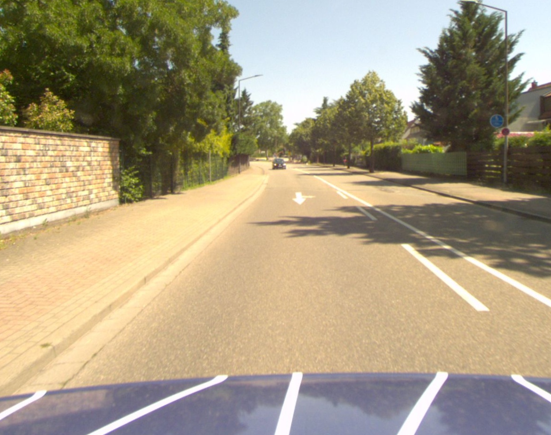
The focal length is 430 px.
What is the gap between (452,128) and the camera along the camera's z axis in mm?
22811

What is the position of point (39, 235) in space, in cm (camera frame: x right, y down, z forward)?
(-479, 31, 914)

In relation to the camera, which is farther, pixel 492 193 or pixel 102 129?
pixel 492 193

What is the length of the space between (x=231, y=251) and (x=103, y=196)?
5945 mm

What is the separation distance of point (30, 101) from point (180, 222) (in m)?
6.62

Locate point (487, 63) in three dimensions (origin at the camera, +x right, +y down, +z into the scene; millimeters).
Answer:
(12033, -8715, 22676)

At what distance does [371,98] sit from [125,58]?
26.4 meters

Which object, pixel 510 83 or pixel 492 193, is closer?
pixel 492 193

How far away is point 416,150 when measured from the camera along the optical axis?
1323 inches

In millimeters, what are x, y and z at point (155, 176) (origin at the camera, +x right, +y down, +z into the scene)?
(-4459, -1611, 16300)

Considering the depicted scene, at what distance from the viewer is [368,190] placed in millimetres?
20443

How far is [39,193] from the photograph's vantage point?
9280 mm

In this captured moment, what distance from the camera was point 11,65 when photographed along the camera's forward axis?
11.5 meters

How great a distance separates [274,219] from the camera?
1142 centimetres

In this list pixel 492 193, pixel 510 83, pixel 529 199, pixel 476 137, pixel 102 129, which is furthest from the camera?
pixel 476 137

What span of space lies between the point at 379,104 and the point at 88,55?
26.5 meters

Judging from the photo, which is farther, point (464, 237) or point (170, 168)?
point (170, 168)

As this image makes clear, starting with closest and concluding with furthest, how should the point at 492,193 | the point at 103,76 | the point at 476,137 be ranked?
the point at 103,76 < the point at 492,193 < the point at 476,137

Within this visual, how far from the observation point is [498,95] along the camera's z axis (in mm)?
21565

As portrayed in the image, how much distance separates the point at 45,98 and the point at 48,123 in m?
1.17

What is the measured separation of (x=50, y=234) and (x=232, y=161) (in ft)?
86.9

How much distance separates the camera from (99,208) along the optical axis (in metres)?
12.0

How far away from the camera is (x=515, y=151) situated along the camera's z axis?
18.5 m
